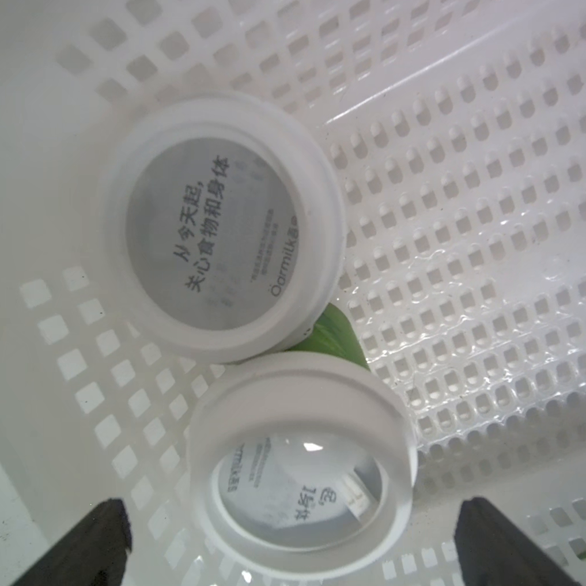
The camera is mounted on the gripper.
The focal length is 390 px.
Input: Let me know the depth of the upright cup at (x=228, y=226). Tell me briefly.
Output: 4.0 inches.
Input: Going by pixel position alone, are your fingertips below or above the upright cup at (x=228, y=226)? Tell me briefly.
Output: In the picture, the fingertips are below the upright cup at (x=228, y=226).
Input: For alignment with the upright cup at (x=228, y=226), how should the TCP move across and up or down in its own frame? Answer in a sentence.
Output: It's 0.7 inches to the left and 2.3 inches up.
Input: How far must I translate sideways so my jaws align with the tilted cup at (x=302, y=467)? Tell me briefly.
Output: Maybe 0.1 inches to the right.
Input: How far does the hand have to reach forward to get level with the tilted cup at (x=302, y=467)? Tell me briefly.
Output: 0.8 inches.
